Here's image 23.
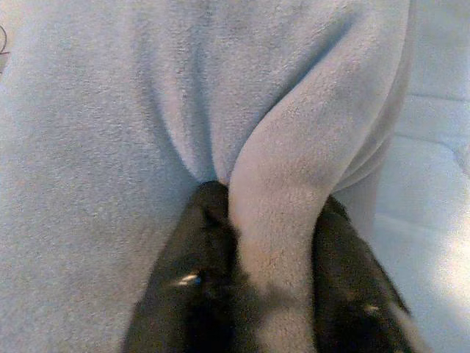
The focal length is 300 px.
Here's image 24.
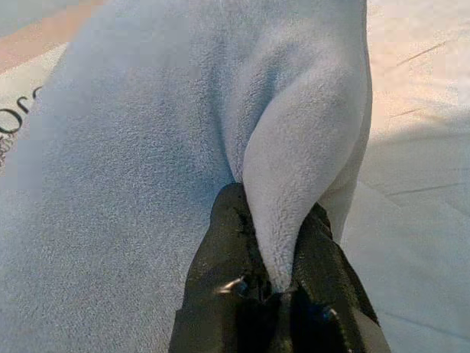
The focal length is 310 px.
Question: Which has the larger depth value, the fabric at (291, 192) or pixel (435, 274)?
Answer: Pixel (435, 274).

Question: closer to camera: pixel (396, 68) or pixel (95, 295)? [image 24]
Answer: Pixel (95, 295).

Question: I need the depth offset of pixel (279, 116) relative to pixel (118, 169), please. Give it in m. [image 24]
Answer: -0.024 m.

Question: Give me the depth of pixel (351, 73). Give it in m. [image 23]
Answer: 0.076 m.

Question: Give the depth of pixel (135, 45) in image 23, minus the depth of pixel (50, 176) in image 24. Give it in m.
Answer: -0.023 m.

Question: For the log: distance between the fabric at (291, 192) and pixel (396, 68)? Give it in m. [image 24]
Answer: 0.491 m.

